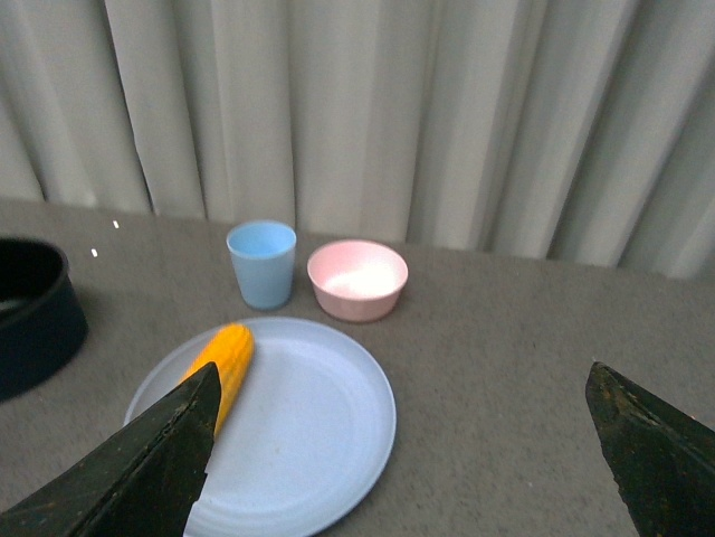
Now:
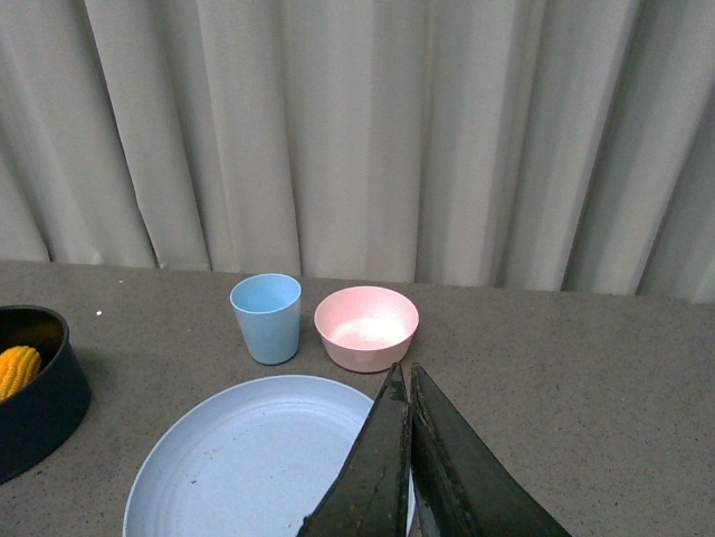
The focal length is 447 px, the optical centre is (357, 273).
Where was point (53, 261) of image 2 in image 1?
[47, 201]
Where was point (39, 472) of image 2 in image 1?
[39, 393]
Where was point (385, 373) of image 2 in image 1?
[373, 323]
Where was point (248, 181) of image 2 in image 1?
[248, 131]
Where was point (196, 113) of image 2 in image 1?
[198, 58]
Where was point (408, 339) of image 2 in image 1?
[396, 293]
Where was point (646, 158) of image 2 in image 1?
[638, 133]
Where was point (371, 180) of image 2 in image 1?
[370, 137]
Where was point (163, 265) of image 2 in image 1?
[159, 211]
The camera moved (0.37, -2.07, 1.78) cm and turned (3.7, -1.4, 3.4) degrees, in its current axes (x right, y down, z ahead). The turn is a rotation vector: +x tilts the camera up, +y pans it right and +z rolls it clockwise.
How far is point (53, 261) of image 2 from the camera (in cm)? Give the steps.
Match in image 1: (47, 201)
Lens distortion: small
With the camera's turn undone = (47, 201) rotated by (-3.7, 1.4, -3.4) degrees = (62, 249)
Parallax in y = 249 - 261 = -12 px
Pixels from centre = 249 - 273 = -24 px
Depth = (focal length * move down - pixels from centre * move ahead) / parallax = (447 * (-2.07) - (-24) * 1.78) / (-12) = (-925.29 - (-42.72)) / (-12) = -882.57 / (-12) = 73.5 cm
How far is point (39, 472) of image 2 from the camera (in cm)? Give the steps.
Match in image 1: (39, 393)
Lens distortion: small
With the camera's turn undone = (39, 393) rotated by (-3.7, 1.4, -3.4) degrees = (57, 441)
Parallax in y = 441 - 472 = -31 px
Pixels from centre = 441 - 273 = 168 px
Depth = (focal length * move down - pixels from centre * move ahead) / parallax = (447 * (-2.07) - 168 * 1.78) / (-31) = (-925.29 - 299.04) / (-31) = -1224.33 / (-31) = 39.5 cm
